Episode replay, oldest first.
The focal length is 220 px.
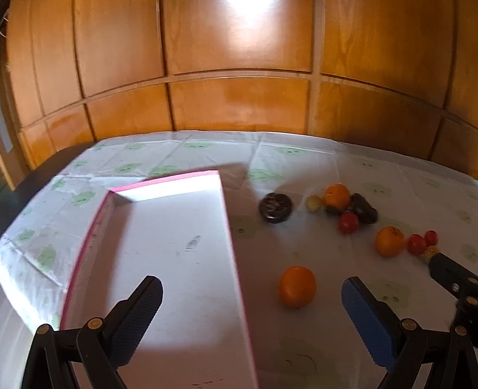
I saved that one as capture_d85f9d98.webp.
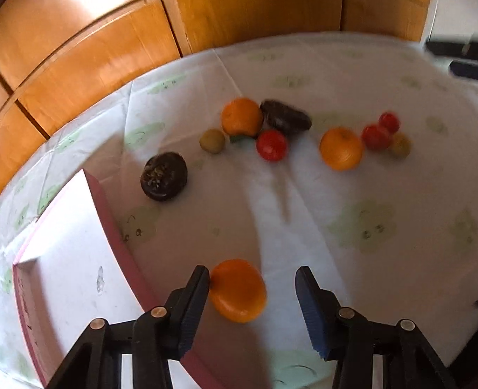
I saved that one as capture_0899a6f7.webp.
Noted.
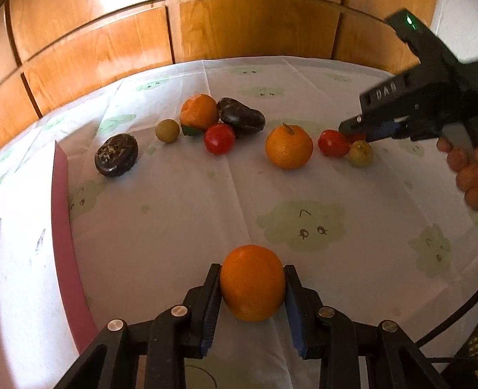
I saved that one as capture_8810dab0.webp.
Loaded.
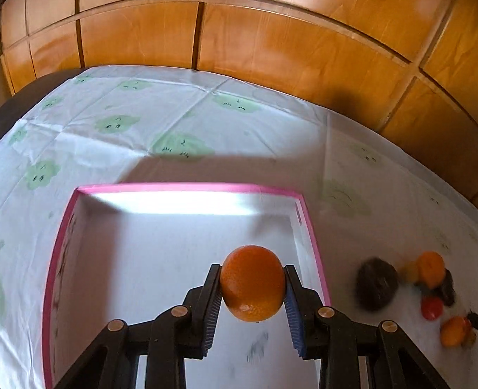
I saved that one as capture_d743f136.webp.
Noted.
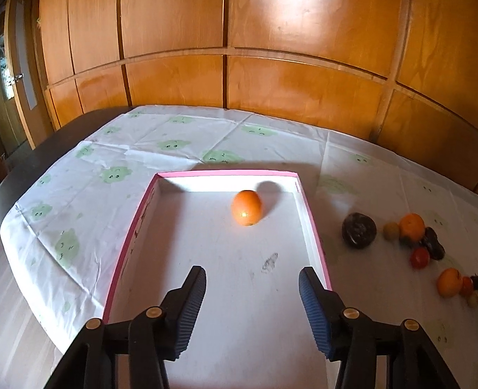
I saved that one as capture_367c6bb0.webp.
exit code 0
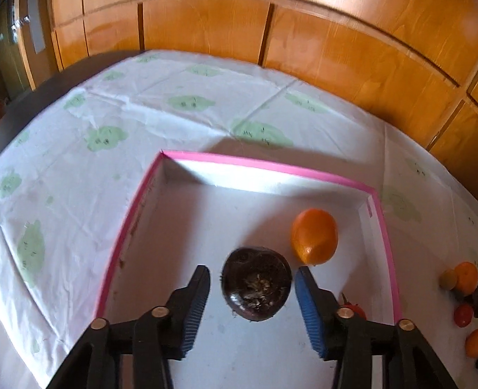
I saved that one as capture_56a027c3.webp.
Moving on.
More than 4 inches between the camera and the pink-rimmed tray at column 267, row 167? yes
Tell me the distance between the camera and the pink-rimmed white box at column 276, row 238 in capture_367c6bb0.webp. Roughly 8.9 inches.
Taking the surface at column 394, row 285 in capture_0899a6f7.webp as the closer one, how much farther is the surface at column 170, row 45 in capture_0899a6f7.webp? By about 8.5 inches.
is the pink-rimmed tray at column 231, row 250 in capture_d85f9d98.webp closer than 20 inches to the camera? yes
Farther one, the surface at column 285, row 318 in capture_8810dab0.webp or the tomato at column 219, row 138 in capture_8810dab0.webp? The tomato at column 219, row 138 in capture_8810dab0.webp is the farther one.
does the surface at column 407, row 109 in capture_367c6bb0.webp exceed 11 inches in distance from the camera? yes
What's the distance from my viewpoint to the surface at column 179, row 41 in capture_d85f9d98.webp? Maybe 17.2 inches.
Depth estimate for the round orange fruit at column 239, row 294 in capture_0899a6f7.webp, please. 4.3 inches, roughly.
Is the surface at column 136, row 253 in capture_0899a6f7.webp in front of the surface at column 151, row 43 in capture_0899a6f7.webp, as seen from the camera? yes
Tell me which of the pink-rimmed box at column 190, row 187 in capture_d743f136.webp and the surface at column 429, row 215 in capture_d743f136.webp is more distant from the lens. It's the surface at column 429, row 215 in capture_d743f136.webp.
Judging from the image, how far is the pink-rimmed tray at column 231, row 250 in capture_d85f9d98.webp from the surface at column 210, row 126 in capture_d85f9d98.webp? roughly 17.6 inches
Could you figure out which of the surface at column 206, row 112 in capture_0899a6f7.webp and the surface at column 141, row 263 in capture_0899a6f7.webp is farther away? The surface at column 206, row 112 in capture_0899a6f7.webp.
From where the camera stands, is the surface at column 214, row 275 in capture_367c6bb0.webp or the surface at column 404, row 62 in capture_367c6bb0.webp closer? The surface at column 214, row 275 in capture_367c6bb0.webp, I think.
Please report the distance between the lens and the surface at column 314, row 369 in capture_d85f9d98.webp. Depth: 5.0 inches.
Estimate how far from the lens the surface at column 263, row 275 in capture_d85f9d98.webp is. Roughly 8.3 inches from the viewpoint.
